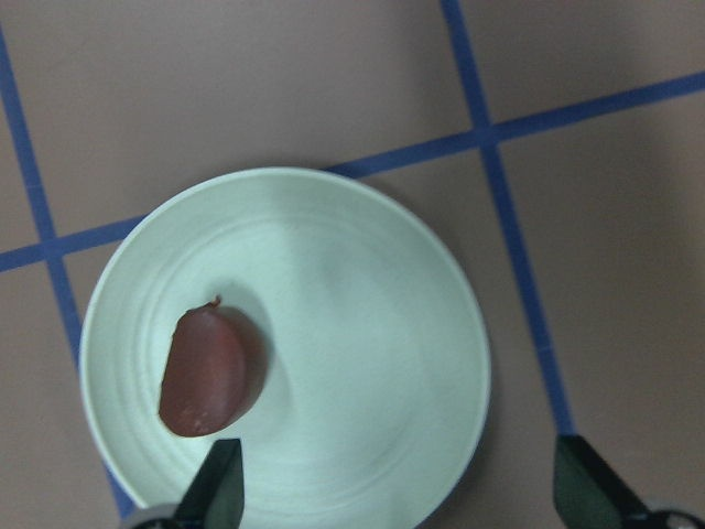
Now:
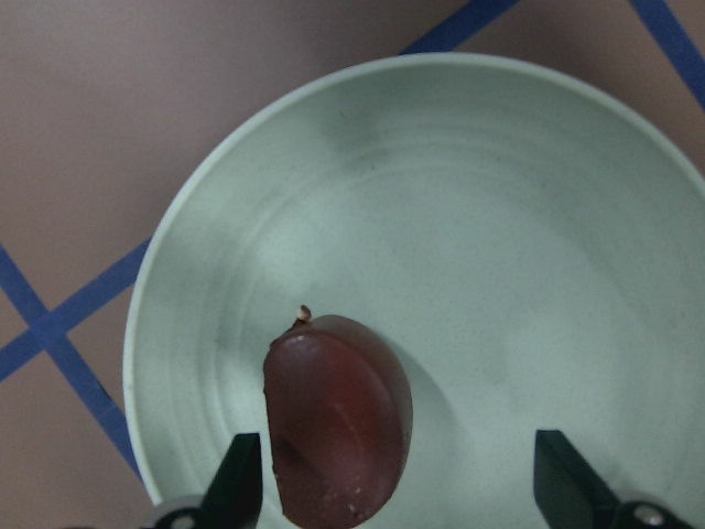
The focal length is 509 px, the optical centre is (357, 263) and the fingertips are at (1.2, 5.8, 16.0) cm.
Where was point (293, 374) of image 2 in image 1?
[192, 334]
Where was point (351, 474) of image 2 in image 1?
[205, 403]
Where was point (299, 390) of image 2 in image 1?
[192, 344]
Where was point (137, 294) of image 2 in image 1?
[118, 252]
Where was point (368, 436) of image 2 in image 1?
[221, 385]
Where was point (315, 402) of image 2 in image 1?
[198, 355]
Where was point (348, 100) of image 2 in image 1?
[290, 185]
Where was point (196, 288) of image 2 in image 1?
[158, 259]
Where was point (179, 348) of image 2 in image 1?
[133, 292]
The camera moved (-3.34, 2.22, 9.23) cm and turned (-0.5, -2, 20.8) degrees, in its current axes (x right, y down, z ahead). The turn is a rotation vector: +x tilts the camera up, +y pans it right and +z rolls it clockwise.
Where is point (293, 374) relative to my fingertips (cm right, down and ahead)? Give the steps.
In image 1: (192, 334)
Lens distortion: small
Corrected for the turn = (192, 334) rotated by (0.5, 2, -20.8) degrees = (246, 379)
Shift in x = 246 - 293 = -47 px
Pixels from centre = 246 - 357 = -111 px
Depth = (focal length * move right - pixels from centre * move ahead) / shift = (509 * (-3.34) - (-111) * 9.23) / (-47) = (-1700.06 - (-1024.53)) / (-47) = -675.53 / (-47) = 14.4 cm
Right of the camera = (x - centre x) * depth / focal length = (293 - 357) * 14.4 / 509 = -1.8 cm
Down from the camera = (y - centre y) * depth / focal length = (374 - 263) * 14.4 / 509 = 3.1 cm
From the fingertips = (right, down, depth) - fingertips = (-1.8, 3.1, 14.4) - (1.2, 5.8, 16.0) = (-3.0, -2.7, -1.6) cm
Between the fingers? no
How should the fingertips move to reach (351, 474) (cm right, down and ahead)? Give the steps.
In image 1: (205, 403)
Lens distortion: small
Corrected for the turn = (205, 403) rotated by (0.5, 2, -20.8) degrees = (282, 438)
Shift in x = 282 - 351 = -69 px
Pixels from centre = 282 - 357 = -75 px
Depth = (focal length * move right - pixels from centre * move ahead) / shift = (509 * (-3.34) - (-75) * 9.23) / (-69) = (-1700.06 - (-692.25)) / (-69) = -1007.81 / (-69) = 14.6 cm
Right of the camera = (x - centre x) * depth / focal length = (351 - 357) * 14.6 / 509 = -0.2 cm
Down from the camera = (y - centre y) * depth / focal length = (474 - 263) * 14.6 / 509 = 6.1 cm
From the fingertips = (right, down, depth) - fingertips = (-0.2, 6.1, 14.6) - (1.2, 5.8, 16.0) = (-1.4, 0.3, -1.4) cm
Between the fingers? yes
